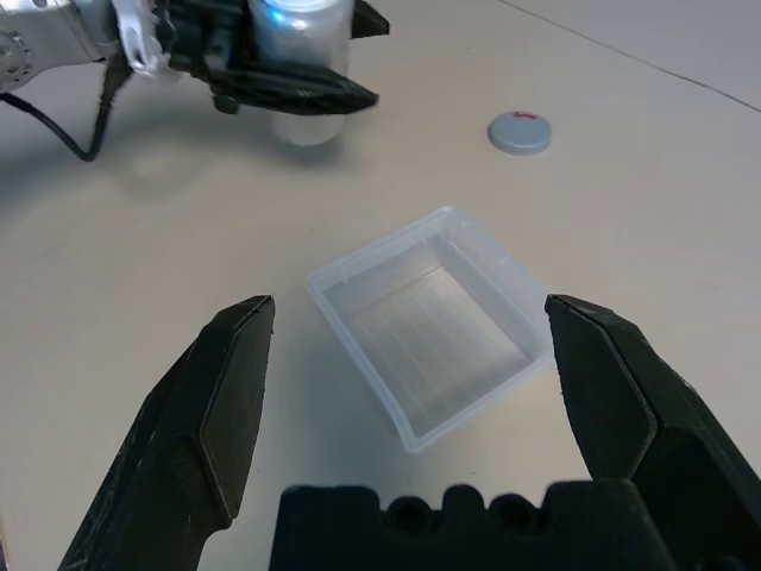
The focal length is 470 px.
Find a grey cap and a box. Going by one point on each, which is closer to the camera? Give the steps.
Grey cap: at (520, 131), depth ≈ 37.8 cm
Box: at (434, 321), depth ≈ 28.2 cm
Depths: 28.2 < 37.8
Closer to the camera: box
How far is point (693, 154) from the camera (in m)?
0.355
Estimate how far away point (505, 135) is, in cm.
37.6
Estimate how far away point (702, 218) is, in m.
0.313
